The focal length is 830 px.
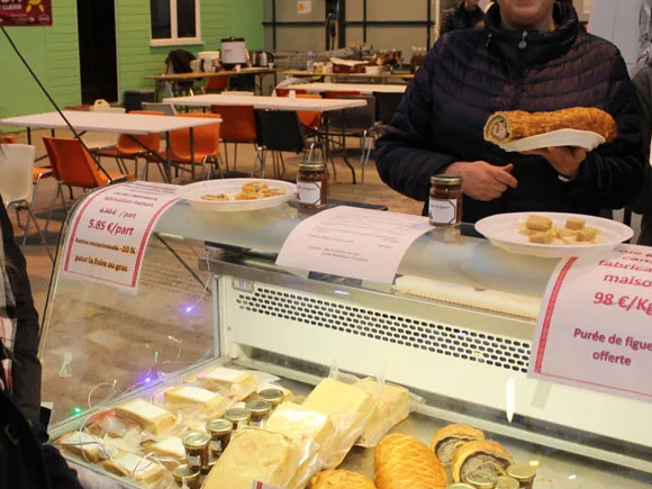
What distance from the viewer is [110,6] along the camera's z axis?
51.7 ft

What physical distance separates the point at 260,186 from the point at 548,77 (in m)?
0.77

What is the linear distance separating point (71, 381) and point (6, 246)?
0.43 meters

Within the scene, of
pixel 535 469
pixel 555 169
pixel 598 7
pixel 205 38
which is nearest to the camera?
pixel 535 469

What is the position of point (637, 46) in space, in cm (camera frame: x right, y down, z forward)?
(159, -101, 426)

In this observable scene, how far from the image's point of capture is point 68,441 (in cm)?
187

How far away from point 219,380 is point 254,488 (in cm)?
57

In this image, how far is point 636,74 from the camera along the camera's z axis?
7.61 ft

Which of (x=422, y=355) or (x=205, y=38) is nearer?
(x=422, y=355)

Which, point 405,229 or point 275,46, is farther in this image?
point 275,46

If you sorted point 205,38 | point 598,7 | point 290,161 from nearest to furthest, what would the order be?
point 598,7, point 290,161, point 205,38

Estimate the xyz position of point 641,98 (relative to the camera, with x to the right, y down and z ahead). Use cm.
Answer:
(85, -39, 225)

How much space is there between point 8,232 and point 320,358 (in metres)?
0.78

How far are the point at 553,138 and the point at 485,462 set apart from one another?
25.5 inches

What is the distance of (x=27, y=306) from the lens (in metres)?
1.83

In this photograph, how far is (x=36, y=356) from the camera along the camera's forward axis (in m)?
1.82

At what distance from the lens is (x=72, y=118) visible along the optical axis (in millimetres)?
7796

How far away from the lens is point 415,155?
216 cm

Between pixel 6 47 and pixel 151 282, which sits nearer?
pixel 151 282

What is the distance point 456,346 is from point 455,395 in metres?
0.12

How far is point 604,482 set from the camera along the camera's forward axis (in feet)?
5.08

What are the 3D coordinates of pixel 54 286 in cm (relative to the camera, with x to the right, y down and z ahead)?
(-65, 10, 197)

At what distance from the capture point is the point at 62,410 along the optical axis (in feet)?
6.53
